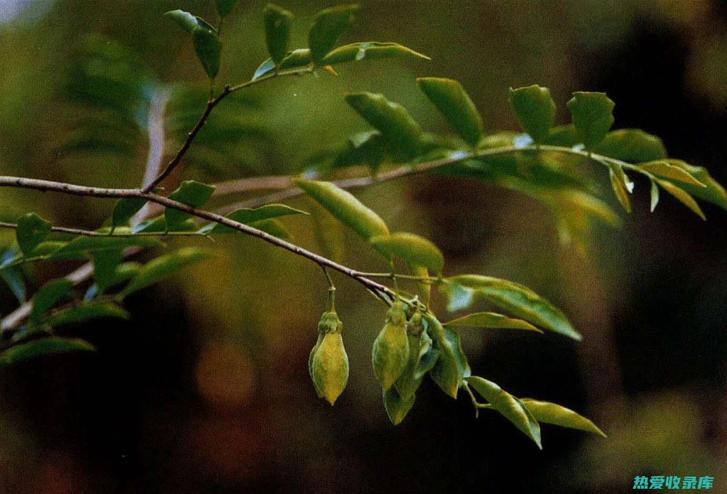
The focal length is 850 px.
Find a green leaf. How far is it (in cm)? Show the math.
Pixel: (508, 300)
Edges: (446, 279), (581, 337)
Apparent size = sqrt((581 - 446)**2 + (337 - 279)**2) = 147 px
True size ~ 4.6 cm
Distance from the camera = focal length * true size / apparent size = 850 * 4.6 / 147 = 26.6 cm
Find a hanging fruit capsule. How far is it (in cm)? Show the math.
Pixel: (329, 359)
Edges: (329, 402), (330, 311)
Apparent size = sqrt((330 - 329)**2 + (402 - 311)**2) = 91 px
True size ~ 3.1 cm
Distance from the camera = focal length * true size / apparent size = 850 * 3.1 / 91 = 29.0 cm
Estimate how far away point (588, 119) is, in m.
0.338
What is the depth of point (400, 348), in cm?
26.5
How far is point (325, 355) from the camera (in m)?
0.284
